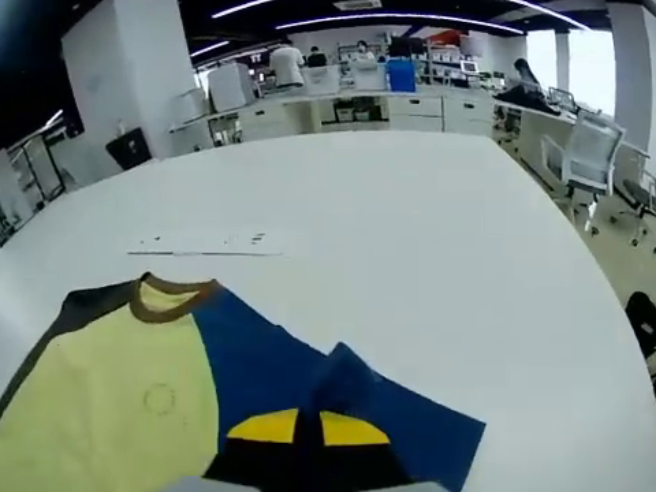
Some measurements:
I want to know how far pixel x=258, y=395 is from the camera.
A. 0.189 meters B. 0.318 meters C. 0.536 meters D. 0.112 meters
A
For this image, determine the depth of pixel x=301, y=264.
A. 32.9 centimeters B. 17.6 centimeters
A
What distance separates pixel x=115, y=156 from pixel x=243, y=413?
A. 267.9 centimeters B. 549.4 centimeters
A
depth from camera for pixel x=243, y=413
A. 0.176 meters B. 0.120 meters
A
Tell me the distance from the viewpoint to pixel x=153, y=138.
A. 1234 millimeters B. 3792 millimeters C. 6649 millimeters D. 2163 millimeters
D
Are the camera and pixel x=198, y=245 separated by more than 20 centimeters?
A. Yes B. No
A
